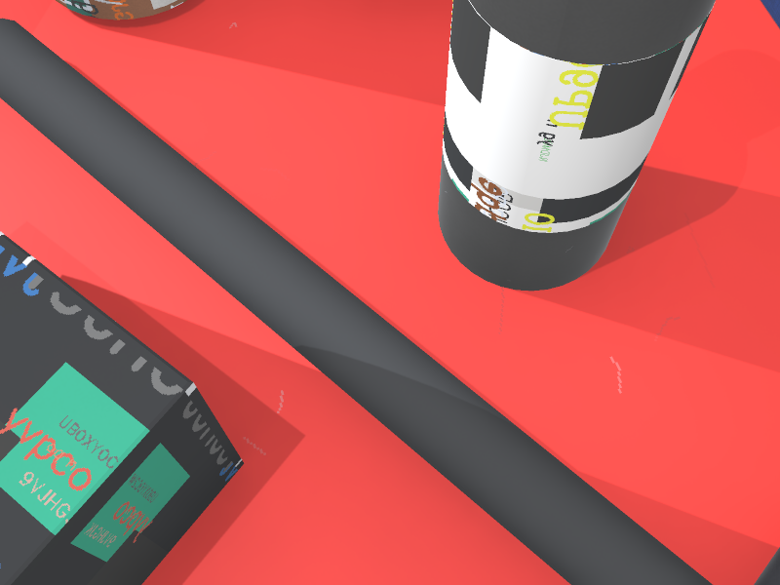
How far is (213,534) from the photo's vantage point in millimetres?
267

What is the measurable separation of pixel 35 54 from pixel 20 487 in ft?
0.572

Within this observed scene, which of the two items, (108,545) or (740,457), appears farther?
(740,457)

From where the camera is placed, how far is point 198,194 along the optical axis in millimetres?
287

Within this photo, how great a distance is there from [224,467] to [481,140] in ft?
0.386

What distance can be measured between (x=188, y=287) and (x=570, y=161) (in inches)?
5.41

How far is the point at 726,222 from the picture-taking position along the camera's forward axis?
30.9 centimetres

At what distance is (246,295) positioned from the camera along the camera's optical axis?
279mm

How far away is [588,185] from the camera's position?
0.791 feet

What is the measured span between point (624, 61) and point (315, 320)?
119 millimetres

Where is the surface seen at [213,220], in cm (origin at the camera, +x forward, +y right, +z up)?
(28.3, -5.5, 2.2)

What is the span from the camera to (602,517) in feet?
0.800

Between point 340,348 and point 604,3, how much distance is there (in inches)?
5.01

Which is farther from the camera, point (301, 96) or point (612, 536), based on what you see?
point (301, 96)

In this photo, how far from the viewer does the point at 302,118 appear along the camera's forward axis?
329 millimetres

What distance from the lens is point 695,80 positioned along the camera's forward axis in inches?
13.17

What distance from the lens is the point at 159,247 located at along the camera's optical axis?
0.308 meters

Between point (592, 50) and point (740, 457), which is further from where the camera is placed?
point (740, 457)

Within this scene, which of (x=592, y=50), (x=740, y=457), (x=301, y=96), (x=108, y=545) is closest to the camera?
(x=592, y=50)

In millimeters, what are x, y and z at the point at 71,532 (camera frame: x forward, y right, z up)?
(200, -70, -53)

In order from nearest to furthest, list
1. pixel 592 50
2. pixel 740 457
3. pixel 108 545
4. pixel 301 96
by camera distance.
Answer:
1. pixel 592 50
2. pixel 108 545
3. pixel 740 457
4. pixel 301 96

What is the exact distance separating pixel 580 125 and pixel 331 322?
9.5cm

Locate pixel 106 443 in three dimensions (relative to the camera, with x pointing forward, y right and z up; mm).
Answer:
(201, -63, -33)
